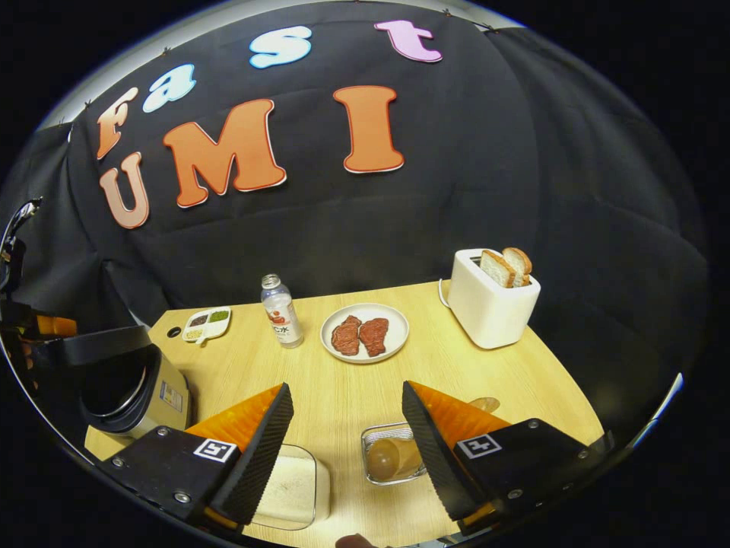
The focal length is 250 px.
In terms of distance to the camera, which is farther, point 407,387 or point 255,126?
point 255,126

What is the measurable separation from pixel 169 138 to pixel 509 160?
1029 millimetres

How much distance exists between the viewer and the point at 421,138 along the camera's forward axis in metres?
0.55

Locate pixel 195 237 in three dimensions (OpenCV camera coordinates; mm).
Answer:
(-519, -131, 620)

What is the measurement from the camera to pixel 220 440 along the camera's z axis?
64mm

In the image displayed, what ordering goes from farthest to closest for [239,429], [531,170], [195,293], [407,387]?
[195,293]
[531,170]
[407,387]
[239,429]

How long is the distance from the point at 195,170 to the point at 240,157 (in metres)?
0.15

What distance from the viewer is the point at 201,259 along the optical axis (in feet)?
2.17

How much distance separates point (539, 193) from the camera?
61.9 centimetres

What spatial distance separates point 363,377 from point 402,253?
1.381 feet

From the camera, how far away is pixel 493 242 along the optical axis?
709 mm

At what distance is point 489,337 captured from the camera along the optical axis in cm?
41.9

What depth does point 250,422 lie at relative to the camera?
0.08 meters

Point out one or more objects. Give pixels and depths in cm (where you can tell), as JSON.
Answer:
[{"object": "light wooden table", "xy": [447, 380], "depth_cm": 39.1}, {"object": "white toaster", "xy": [490, 308], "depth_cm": 40.2}, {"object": "dark rice cooker", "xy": [121, 380]}]

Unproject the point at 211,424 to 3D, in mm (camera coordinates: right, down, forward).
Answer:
(-69, 79, 75)

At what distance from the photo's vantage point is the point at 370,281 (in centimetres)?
74.7

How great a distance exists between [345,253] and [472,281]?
0.37 metres

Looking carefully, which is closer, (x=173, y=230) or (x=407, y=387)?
(x=407, y=387)
